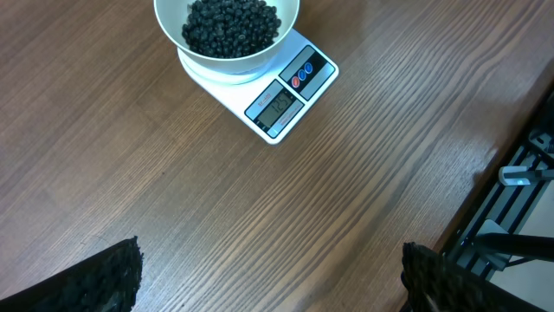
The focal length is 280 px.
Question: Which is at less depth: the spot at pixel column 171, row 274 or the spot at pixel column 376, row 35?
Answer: It's the spot at pixel column 171, row 274.

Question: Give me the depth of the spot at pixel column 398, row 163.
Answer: It's roughly 0.399 m from the lens.

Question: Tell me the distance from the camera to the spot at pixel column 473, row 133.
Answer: It's 0.415 m away.

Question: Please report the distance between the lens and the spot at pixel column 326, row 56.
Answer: 0.404 m from the camera.

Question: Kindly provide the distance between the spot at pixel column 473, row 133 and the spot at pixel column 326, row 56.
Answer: It comes to 0.247 m.

